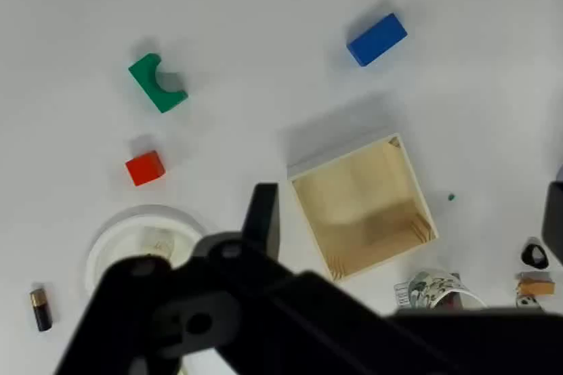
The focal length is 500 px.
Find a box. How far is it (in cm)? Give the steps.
Location: (358, 194)
Opposite edges: (342, 153), (384, 261)
Span in pixels = √((384 − 342)² + (261 − 153)²) = 116 px
Actual span ≈ 13.5 cm
Distance from the camera = focal length × actual span / span in pixels = 500 × 13.5 / 116 = 58.2 cm
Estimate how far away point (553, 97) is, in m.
0.608
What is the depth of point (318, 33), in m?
0.579
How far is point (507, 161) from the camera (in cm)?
61.5
